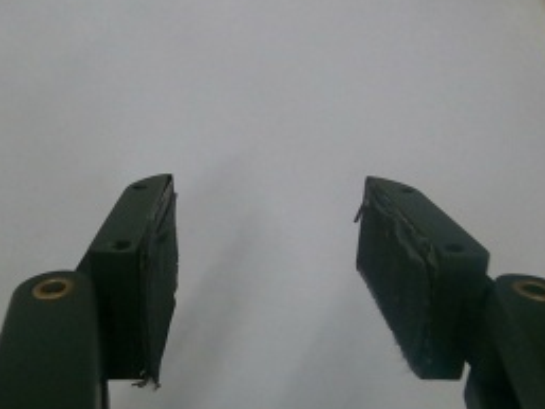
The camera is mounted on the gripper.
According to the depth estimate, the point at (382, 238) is 10.1 centimeters from the camera.
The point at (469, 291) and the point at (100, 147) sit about 12.9 centimeters from each other.
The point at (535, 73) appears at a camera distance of 22.4 centimeters.
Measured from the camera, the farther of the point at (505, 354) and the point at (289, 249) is the point at (289, 249).
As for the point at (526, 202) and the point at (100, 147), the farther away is the point at (526, 202).
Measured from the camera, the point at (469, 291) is 8.0 centimeters away.
